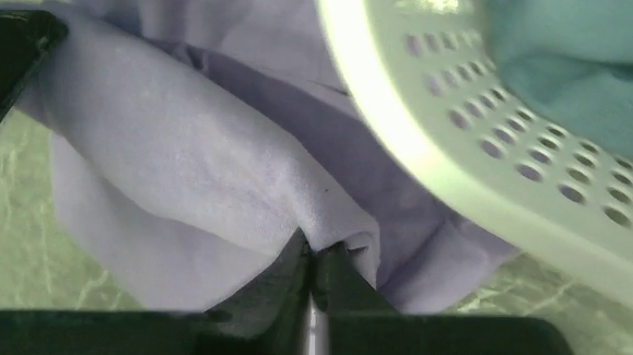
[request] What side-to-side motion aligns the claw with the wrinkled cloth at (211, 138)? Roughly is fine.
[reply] left by 4 centimeters
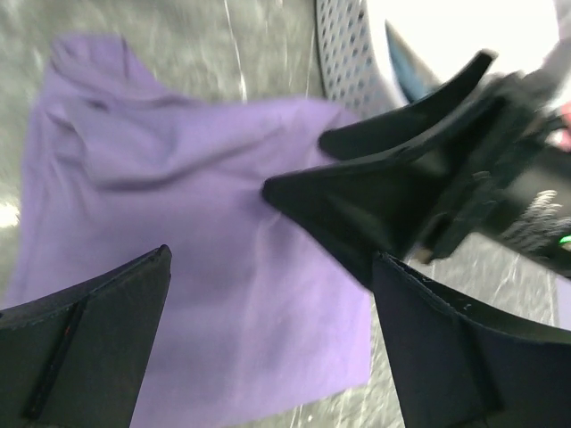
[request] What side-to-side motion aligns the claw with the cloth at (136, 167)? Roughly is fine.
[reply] left by 9 centimeters
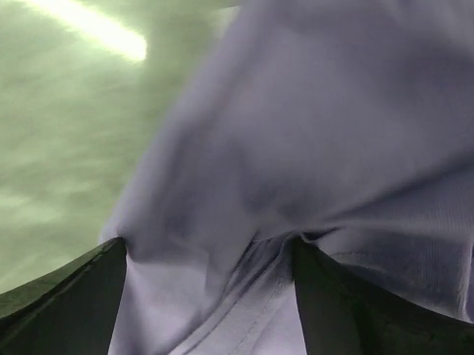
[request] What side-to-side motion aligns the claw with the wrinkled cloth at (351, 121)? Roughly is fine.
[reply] right by 4 centimeters
